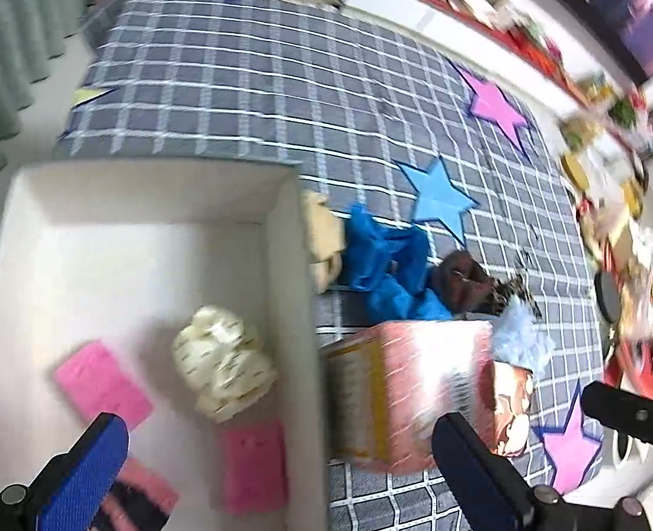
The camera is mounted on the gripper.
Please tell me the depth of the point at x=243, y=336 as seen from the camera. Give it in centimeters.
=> 23 cm
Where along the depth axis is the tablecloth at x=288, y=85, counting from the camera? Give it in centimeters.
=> 40 cm
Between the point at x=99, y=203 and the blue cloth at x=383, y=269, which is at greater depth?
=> The blue cloth at x=383, y=269
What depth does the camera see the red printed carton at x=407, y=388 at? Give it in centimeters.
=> 16 cm
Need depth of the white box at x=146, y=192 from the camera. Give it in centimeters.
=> 24 cm
